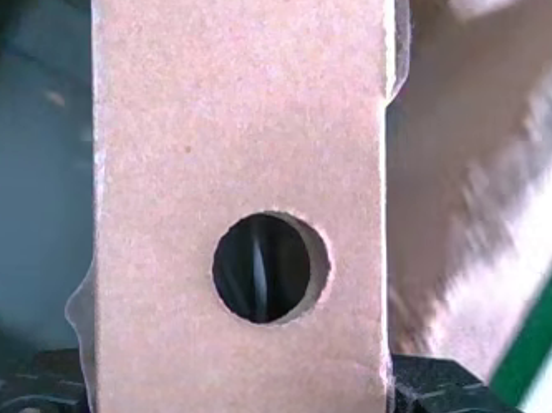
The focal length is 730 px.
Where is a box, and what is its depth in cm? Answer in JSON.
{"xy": [246, 151], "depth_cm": 11.9}
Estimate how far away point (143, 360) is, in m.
0.120
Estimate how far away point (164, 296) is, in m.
0.119
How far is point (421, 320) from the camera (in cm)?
28.0
